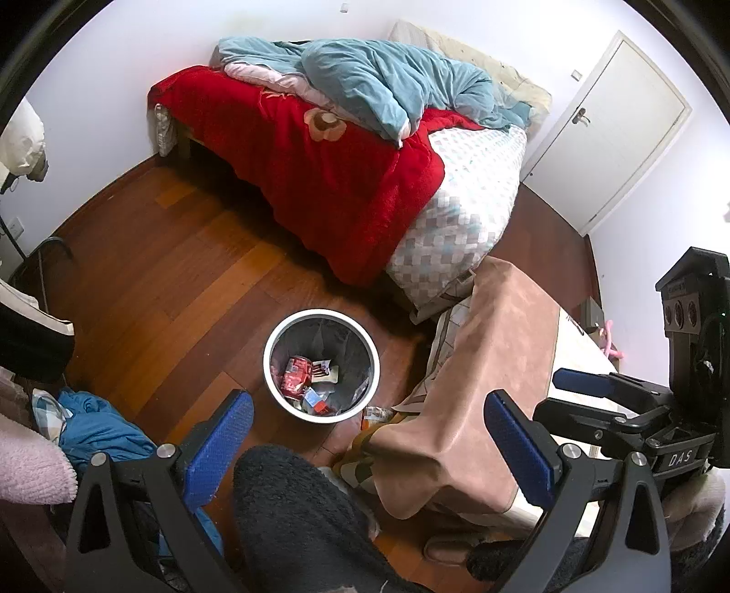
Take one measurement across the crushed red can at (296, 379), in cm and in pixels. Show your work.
Physical span: about 10.8 cm
Opposite edges: (291, 397), (303, 356)
Span in the image = sqrt((303 - 291)^2 + (397 - 356)^2) = 43 px
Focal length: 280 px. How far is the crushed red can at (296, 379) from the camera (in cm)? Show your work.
Distance = focal length * physical span / span in the image = 280 * 10.8 / 43 = 70.3 cm
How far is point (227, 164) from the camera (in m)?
1.148
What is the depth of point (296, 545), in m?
0.234
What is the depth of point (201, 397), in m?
0.678
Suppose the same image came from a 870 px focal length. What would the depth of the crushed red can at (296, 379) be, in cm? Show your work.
Distance = focal length * physical span / span in the image = 870 * 10.8 / 43 = 218.5 cm
